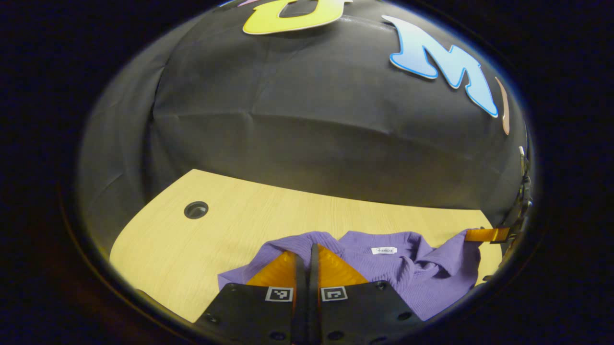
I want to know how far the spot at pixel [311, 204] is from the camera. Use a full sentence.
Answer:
The spot at pixel [311, 204] has a depth from the camera of 0.323 m.
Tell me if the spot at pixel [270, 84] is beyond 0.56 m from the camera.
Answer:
Nope
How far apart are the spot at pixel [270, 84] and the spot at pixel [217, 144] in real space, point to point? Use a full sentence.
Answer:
A straight line from the spot at pixel [270, 84] to the spot at pixel [217, 144] would be 0.254 m long.
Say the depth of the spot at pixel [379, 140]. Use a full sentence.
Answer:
From the viewpoint of this photo, the spot at pixel [379, 140] is 0.308 m away.
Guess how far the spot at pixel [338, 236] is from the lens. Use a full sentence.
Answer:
By my estimate, the spot at pixel [338, 236] is 0.249 m from the camera.
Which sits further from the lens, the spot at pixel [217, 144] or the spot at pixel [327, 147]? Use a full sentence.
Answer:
Comparing the spot at pixel [327, 147] with the spot at pixel [217, 144], the object at greater depth is the spot at pixel [217, 144].
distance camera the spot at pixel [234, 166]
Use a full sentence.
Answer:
The depth of the spot at pixel [234, 166] is 0.422 m.
